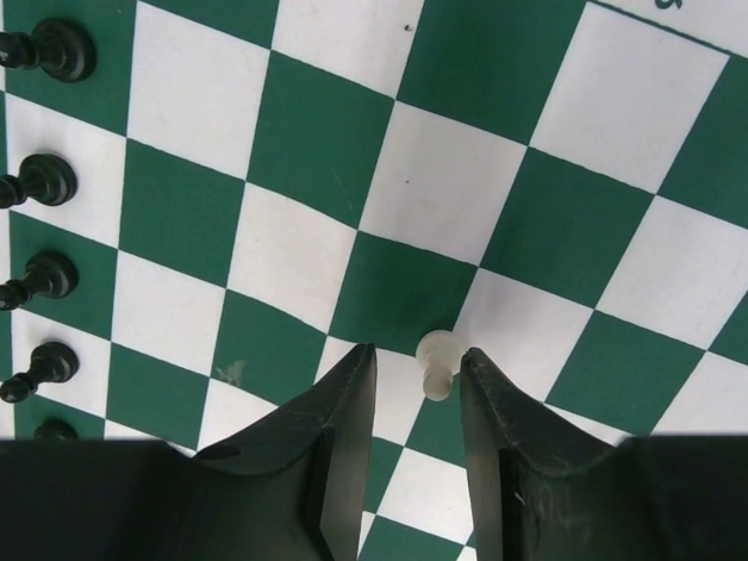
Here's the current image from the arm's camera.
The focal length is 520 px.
**Under 10 centimeters from my fingertips to the board seen at <608, 185>?**
yes

**Compute the distance between the fingertips and the black chessmen seen at <57, 48>.**
Distance is 12 centimeters.

